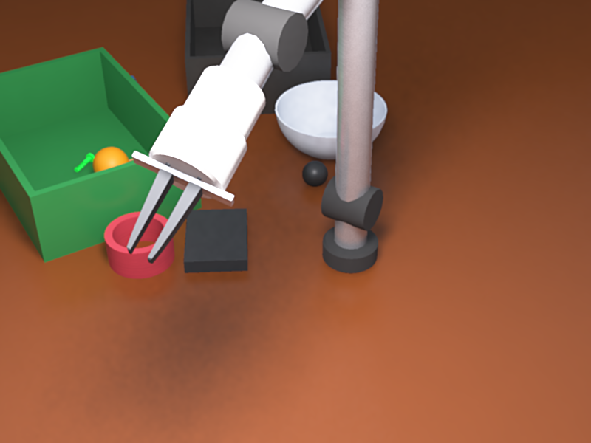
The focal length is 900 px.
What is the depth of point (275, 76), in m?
1.618
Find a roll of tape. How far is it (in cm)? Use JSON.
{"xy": [139, 258], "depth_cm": 127.6}
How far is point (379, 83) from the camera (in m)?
1.758
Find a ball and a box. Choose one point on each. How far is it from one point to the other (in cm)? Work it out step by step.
Ball: at (315, 173), depth ≈ 145.2 cm
Box: at (216, 241), depth ≈ 133.2 cm
Difference across the image ≈ 18.4 cm
Depth difference = 145.2 − 133.2 = 12.0 cm
Straight-line distance = √(difference across the image² + depth difference²) = √(18.4² + 12.0²) = 22.0 cm
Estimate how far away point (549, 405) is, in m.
1.112
